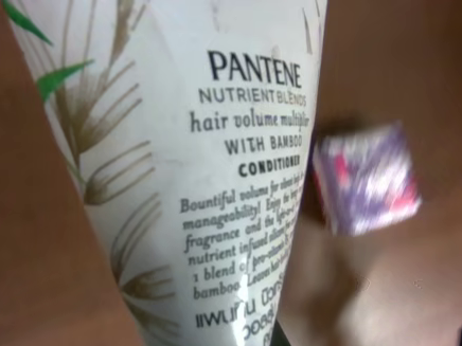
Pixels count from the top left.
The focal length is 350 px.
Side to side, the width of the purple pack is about 0.138 m.
